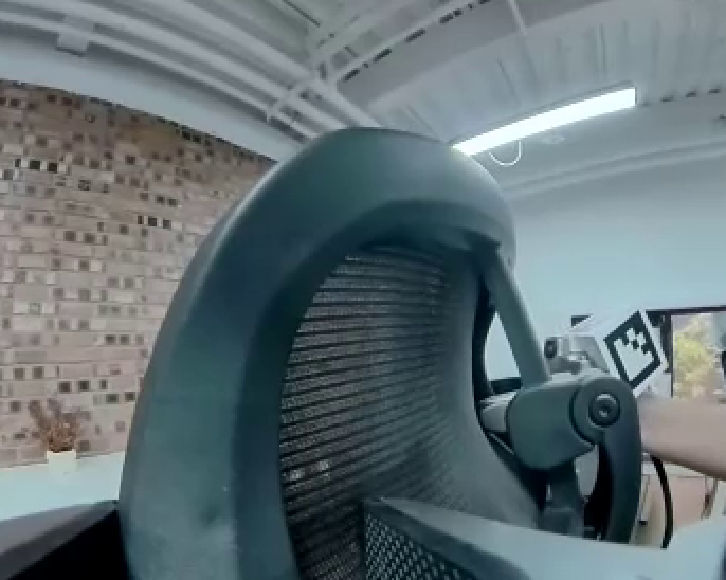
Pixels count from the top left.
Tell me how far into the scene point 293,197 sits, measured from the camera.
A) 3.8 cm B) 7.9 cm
B) 7.9 cm

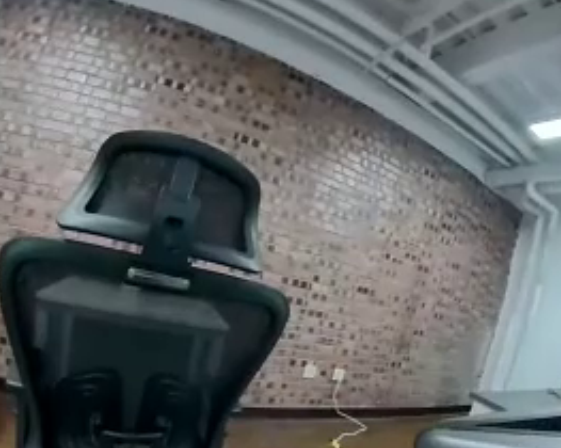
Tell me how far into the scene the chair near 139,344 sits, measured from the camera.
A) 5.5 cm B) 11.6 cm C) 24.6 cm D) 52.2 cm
D) 52.2 cm

